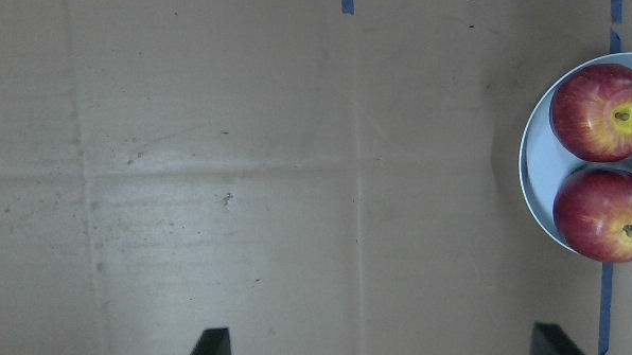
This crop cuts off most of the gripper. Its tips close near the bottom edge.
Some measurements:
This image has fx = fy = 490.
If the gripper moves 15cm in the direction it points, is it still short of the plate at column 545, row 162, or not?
yes
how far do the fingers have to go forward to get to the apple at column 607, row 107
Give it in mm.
222mm
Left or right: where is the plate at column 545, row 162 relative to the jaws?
right
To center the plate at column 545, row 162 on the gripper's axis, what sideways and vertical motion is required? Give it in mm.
right by 167mm / up by 28mm
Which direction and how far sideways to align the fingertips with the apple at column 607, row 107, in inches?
right by 7.4in
